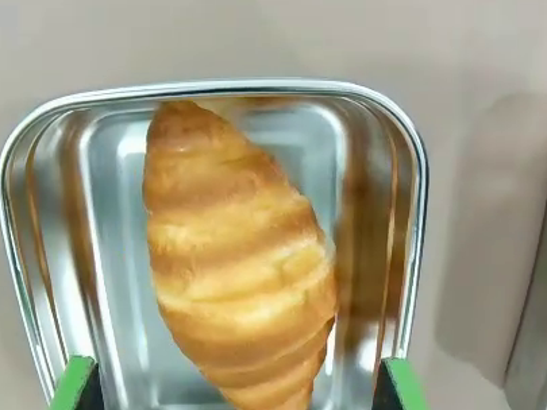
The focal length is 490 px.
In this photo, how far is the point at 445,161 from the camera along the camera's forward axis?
19.8 cm

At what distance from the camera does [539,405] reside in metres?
0.193

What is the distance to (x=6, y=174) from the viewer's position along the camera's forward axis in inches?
4.95

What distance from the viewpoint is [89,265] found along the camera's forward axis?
0.190 m

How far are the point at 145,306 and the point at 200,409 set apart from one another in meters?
0.063

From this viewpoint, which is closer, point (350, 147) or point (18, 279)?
point (18, 279)

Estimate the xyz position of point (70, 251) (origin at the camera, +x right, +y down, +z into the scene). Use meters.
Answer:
(-0.078, 0.018, 0.177)

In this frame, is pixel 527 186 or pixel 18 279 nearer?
pixel 18 279

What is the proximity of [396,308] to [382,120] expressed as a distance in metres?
0.063

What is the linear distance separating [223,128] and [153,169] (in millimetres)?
26

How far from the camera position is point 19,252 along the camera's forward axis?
5.34 inches

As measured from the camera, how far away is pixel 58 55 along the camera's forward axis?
170mm

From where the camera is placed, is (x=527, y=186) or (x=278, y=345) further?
(x=527, y=186)

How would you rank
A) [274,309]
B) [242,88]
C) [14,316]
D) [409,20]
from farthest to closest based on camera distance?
[14,316], [409,20], [274,309], [242,88]

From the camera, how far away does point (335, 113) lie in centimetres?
18.1

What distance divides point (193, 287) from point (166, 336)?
0.067m

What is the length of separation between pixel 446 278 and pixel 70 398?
6.75 inches

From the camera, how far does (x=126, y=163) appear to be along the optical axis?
0.183 metres

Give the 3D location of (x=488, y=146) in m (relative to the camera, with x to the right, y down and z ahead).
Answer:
(0.093, -0.026, 0.198)

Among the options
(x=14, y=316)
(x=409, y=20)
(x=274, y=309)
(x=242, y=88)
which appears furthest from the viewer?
(x=14, y=316)

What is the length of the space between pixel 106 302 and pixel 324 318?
0.311 ft

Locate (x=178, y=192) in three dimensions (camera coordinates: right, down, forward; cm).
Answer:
(-2.9, -0.4, 15.0)

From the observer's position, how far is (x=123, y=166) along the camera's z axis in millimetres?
183
